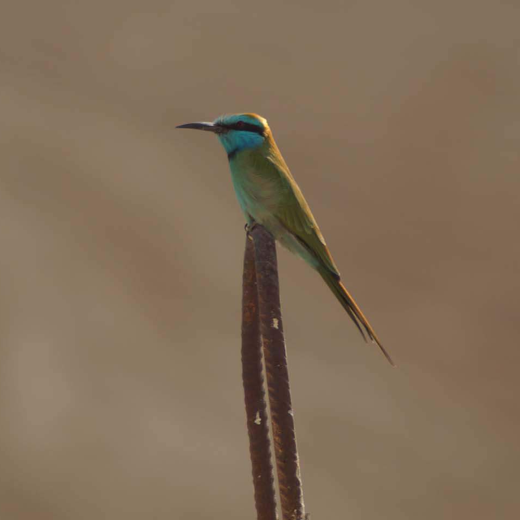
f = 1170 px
Of the perched bird and pixel [278, 377], the shallower in depth is pixel [278, 377].
The distance separating pixel [278, 377] and the perched bird at [277, 202] is roughly 0.247 m.
The distance between the camera and pixel [254, 162] comes out to 0.708 m.
